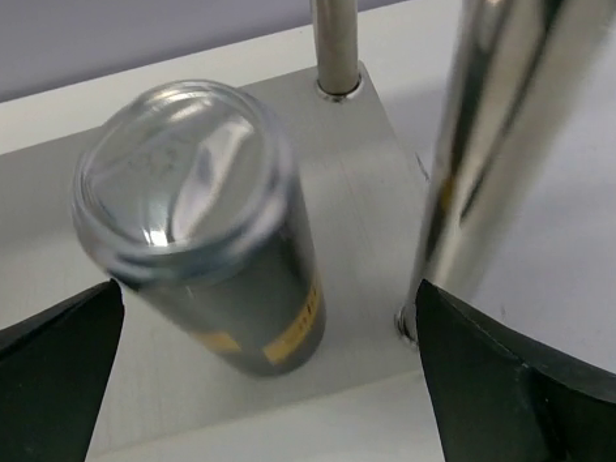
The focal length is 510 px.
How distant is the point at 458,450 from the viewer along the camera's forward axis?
0.364ft

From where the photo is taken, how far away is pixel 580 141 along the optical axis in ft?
1.167

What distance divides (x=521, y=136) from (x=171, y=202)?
0.246ft

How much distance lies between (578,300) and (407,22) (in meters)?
0.255

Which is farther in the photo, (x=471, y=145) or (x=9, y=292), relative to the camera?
(x=9, y=292)

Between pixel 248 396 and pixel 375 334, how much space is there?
0.065 metres

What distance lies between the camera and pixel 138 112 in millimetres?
120

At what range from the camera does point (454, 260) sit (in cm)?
15.8

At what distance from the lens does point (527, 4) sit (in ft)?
0.261

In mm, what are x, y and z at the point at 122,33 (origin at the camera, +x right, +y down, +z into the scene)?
(-149, -159, 403)

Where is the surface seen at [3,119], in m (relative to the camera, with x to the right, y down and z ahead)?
(-0.256, -0.094, 0.416)

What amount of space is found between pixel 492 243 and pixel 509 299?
0.178 meters

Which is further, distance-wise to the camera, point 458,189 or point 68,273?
point 68,273

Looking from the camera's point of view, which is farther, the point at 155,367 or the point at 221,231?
the point at 155,367

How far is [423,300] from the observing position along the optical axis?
0.141 meters

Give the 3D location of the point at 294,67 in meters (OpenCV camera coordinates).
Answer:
(-0.011, -0.131, 0.411)

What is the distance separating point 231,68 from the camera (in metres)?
0.415

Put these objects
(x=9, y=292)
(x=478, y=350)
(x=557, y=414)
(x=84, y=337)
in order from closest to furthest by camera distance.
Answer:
(x=557, y=414) < (x=478, y=350) < (x=84, y=337) < (x=9, y=292)

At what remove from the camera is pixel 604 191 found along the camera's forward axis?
13.24 inches

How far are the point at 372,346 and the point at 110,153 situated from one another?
6.27 inches

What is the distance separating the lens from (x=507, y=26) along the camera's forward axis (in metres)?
0.085

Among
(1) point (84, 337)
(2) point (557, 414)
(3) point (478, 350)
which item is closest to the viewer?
(2) point (557, 414)

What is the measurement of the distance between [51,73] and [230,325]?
0.373 meters
